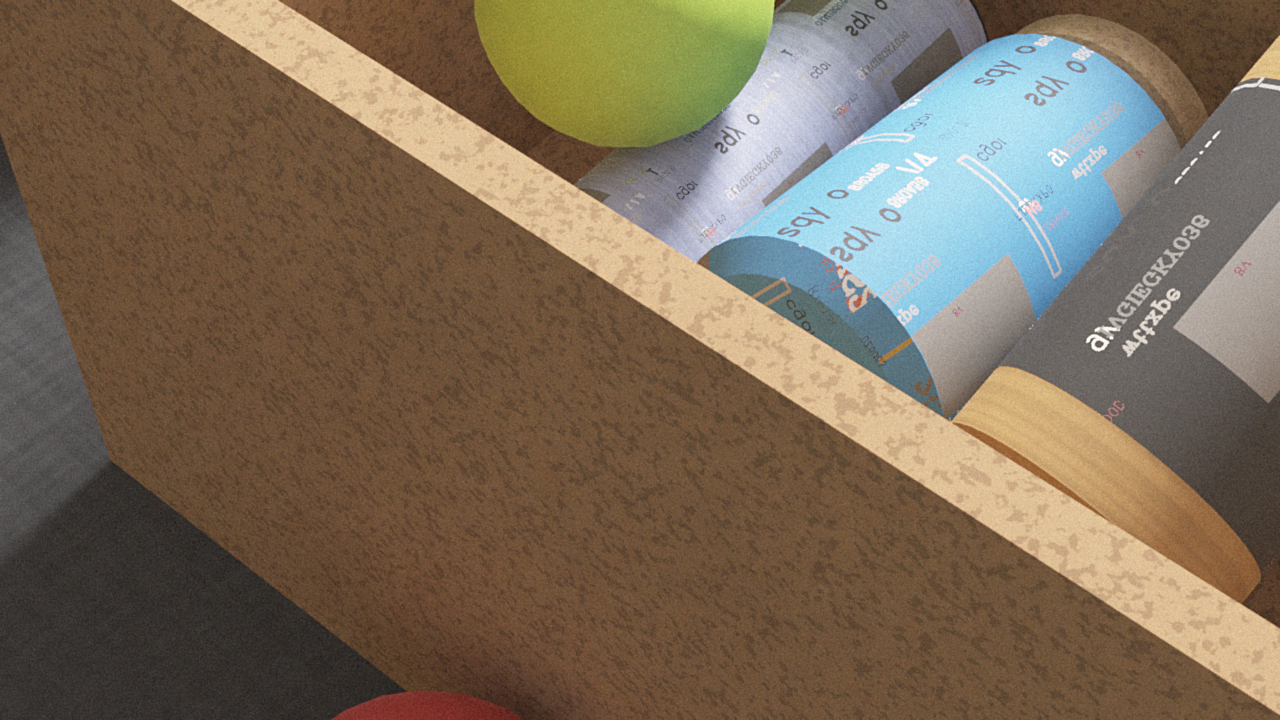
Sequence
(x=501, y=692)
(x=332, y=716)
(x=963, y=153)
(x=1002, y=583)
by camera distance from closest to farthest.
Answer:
(x=1002, y=583) < (x=963, y=153) < (x=501, y=692) < (x=332, y=716)

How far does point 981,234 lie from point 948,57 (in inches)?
4.74

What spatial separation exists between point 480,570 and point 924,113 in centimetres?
14.4

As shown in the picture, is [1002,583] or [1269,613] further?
[1269,613]

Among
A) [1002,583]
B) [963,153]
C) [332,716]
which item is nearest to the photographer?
[1002,583]

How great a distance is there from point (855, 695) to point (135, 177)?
0.642 ft

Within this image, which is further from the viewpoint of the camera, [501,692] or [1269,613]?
[1269,613]

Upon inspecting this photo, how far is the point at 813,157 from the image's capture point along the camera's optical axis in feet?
1.896

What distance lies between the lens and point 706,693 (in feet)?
1.535

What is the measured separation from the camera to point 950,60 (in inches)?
23.82

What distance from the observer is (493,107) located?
2.224 ft

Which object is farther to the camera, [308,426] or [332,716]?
[332,716]

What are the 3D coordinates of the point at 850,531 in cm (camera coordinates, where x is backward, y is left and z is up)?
(-38.7, -3.5, -2.9)

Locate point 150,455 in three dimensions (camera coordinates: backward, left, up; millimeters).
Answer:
(-615, 130, -25)

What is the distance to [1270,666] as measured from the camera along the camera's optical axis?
1.117ft

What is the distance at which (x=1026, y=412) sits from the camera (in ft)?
1.463

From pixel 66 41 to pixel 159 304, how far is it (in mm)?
80

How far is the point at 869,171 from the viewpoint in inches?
19.91

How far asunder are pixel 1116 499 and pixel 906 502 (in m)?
0.080

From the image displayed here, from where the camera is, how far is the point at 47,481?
637 millimetres

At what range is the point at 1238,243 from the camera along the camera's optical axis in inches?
17.43

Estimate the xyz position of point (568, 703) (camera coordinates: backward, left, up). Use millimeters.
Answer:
(-523, 16, -78)
